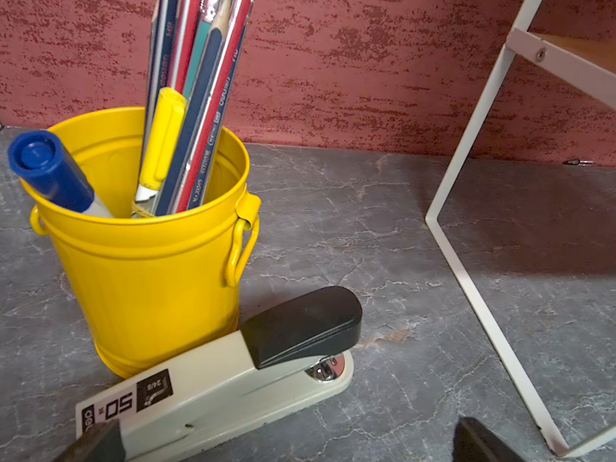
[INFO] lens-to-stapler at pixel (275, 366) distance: 16.4 cm
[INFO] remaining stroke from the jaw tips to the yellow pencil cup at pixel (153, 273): 6.0 cm
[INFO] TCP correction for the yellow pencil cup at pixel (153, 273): 5.4 cm to the left, 1.2 cm up
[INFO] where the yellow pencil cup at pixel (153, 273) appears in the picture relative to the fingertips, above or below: above
